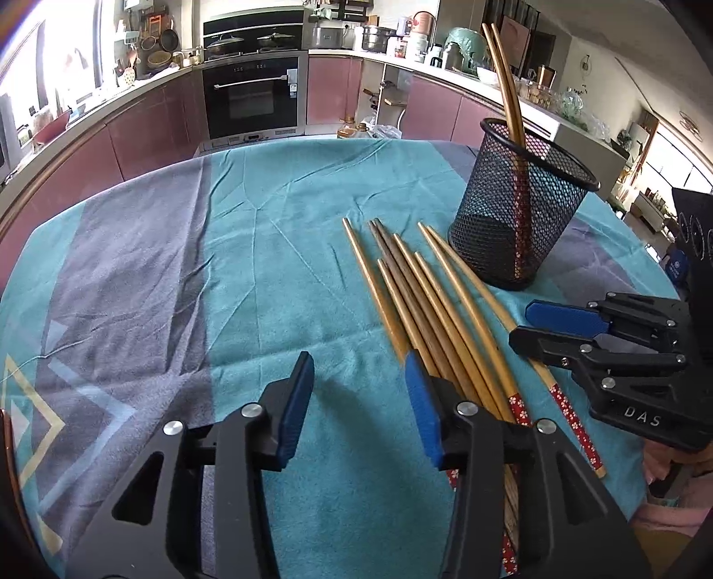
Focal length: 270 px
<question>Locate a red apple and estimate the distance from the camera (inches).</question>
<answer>not found</answer>
